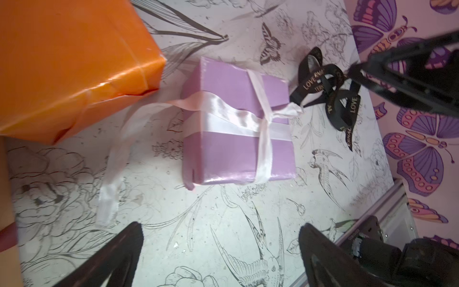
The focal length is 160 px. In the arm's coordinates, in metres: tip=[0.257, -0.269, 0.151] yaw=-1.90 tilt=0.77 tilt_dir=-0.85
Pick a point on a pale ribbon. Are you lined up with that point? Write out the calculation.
Pale ribbon: at (231, 117)
Spot straight below the gripper: (177, 197)
Offset right in the image ≈ 0.040 m
Offset up in the image ≈ 0.089 m
Image right, in the arm's axes = (cos(yaw), sin(yaw)) = (cos(-1.90), sin(-1.90)) = (-0.323, -0.946)
Image up, in the arm's axes = (-sin(yaw), cos(yaw)) = (0.946, -0.323)
Move = offset right * image right + offset up * image up = 0.040 * (-0.323, -0.946) + 0.089 * (0.946, -0.323) = (0.071, -0.067) m
New position = tip + move = (0.257, -0.269) + (0.071, -0.067) = (0.328, -0.336) m
Distance to move = sqrt(0.071^2 + (-0.067)^2) = 0.098 m
Lined up (within 0.02 m)? 0.098 >= 0.02, so no
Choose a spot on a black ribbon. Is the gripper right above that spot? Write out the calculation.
Black ribbon: at (330, 92)
Spot straight below the gripper: (177, 197)
Offset right in the image ≈ 0.356 m
Offset up in the image ≈ 0.211 m
Image right, in the arm's axes = (cos(yaw), sin(yaw)) = (cos(-1.90), sin(-1.90)) = (-0.323, -0.946)
Image up, in the arm's axes = (-sin(yaw), cos(yaw)) = (0.946, -0.323)
Move = offset right * image right + offset up * image up = 0.356 * (-0.323, -0.946) + 0.211 * (0.946, -0.323) = (0.085, -0.405) m
New position = tip + move = (0.257, -0.269) + (0.085, -0.405) = (0.342, -0.674) m
Distance to move = sqrt(0.085^2 + (-0.405)^2) = 0.414 m
Lined up (within 0.02 m)? 0.414 >= 0.02, so no
